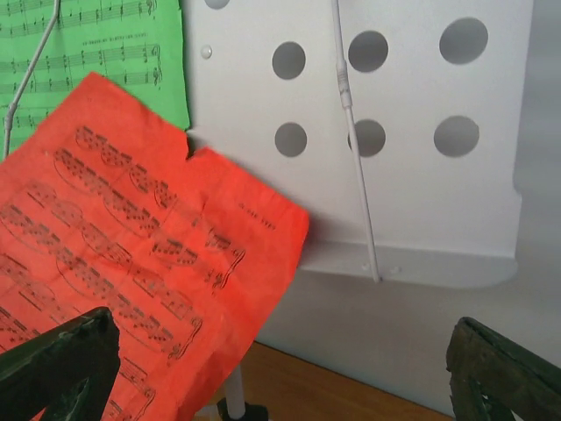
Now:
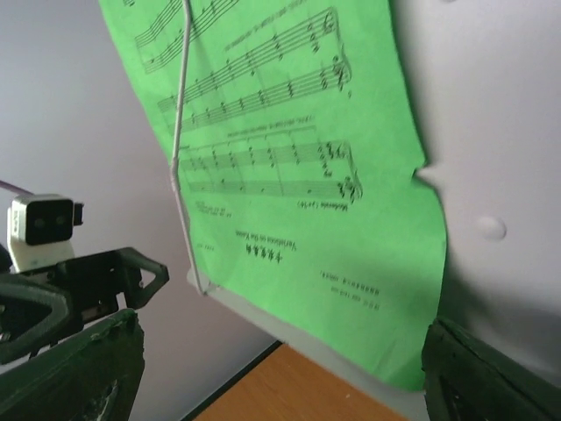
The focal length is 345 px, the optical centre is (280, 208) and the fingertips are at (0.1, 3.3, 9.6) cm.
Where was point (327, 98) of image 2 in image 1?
[146, 88]
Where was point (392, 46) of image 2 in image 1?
[182, 70]
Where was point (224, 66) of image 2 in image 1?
[78, 54]
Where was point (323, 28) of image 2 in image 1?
[151, 52]
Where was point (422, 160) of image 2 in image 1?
[188, 125]
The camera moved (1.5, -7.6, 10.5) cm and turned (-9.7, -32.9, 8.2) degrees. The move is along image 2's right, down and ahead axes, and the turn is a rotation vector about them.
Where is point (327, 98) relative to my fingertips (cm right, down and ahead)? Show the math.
In image 1: (146, 88)
Lens distortion: small
Without the rotation = (146, 88) rotated by (9.7, 32.9, -8.2) degrees = (329, 34)
Disparity in y = 34 - 98 = -64 px
Pixels from centre = 34 - 208 = -174 px
Depth = (focal length * move down - pixels from centre * move ahead) / disparity = (345 * (-7.6) - (-174) * 10.5) / (-64) = (-2622 - (-1827)) / (-64) = -795 / (-64) = 12.4 cm
Right of the camera = (x - centre x) * depth / focal length = (327 - 280) * 12.4 / 345 = 1.7 cm
Down from the camera = (y - centre y) * depth / focal length = (98 - 208) * 12.4 / 345 = -4.0 cm
Offset = (right, down, depth) - fingertips = (1.7, -4.0, 12.4) - (0.1, 3.3, 9.6) = (1.6, -7.3, 2.8) cm
Between the fingers? no
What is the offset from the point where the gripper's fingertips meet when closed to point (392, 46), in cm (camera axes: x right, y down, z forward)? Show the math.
In image 1: (182, 70)
Lens distortion: small
Without the rotation = (182, 70) rotated by (9.7, 32.9, -8.2) degrees = (361, 0)
Disparity in y = 0 - 46 = -46 px
Pixels from centre = 0 - 208 = -208 px
Depth = (focal length * move down - pixels from centre * move ahead) / disparity = (345 * (-7.6) - (-208) * 10.5) / (-46) = (-2622 - (-2184)) / (-46) = -438 / (-46) = 9.5 cm
Right of the camera = (x - centre x) * depth / focal length = (392 - 280) * 9.5 / 345 = 3.1 cm
Down from the camera = (y - centre y) * depth / focal length = (46 - 208) * 9.5 / 345 = -4.5 cm
Offset = (right, down, depth) - fingertips = (3.1, -4.5, 9.5) - (0.1, 3.3, 9.6) = (3.0, -7.8, -0.1) cm
Between the fingers? no
